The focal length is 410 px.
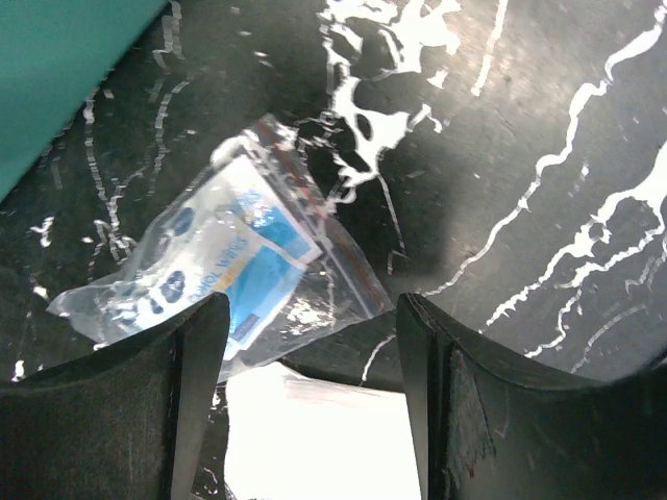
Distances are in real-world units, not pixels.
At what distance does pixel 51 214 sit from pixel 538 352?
8.62 inches

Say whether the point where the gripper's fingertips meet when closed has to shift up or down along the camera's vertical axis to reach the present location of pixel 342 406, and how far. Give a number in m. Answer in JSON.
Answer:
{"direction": "down", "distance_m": 0.055}

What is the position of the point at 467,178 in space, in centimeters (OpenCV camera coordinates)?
(4.8, -2.7, 14.8)

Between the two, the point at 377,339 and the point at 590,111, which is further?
the point at 377,339

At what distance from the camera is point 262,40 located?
0.14 metres

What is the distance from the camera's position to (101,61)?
0.439ft

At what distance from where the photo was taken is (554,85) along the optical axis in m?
0.13

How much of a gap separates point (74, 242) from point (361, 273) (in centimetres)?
12.7

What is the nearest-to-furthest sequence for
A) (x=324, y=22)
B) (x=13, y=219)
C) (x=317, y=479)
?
(x=324, y=22) → (x=13, y=219) → (x=317, y=479)

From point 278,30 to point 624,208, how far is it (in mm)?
137

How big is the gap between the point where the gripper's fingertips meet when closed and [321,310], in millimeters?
30

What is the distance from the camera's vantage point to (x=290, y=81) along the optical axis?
0.464ft

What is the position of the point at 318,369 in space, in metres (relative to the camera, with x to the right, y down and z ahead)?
(-0.008, 0.055, 0.195)

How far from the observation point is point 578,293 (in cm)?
16.2

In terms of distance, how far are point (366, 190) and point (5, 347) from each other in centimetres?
20.7

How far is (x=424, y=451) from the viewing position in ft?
0.35

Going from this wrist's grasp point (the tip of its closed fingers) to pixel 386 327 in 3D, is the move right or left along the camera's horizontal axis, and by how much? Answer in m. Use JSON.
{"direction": "right", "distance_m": 0.031}

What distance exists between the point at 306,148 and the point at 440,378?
9.5cm

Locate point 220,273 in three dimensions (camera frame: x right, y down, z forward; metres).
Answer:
(-0.045, 0.008, 0.163)

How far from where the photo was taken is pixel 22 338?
209 mm

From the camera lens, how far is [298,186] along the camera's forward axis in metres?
0.16

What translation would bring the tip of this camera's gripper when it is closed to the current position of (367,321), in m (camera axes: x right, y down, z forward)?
(0.023, 0.013, 0.030)

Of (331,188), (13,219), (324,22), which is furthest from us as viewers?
(13,219)

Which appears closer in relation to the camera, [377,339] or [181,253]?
[181,253]

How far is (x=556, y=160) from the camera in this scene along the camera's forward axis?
0.467 feet

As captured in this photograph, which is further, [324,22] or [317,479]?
[317,479]

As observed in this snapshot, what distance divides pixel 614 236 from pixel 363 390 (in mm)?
122
